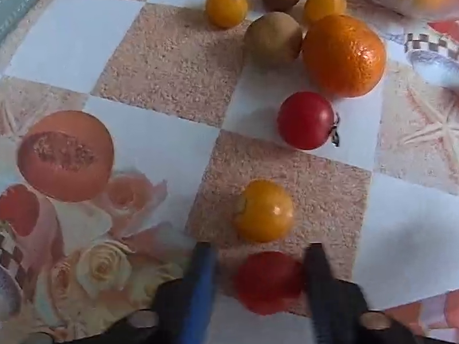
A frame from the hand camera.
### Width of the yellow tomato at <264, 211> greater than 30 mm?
no

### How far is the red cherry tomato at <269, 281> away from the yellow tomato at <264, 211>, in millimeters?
approx. 24 mm

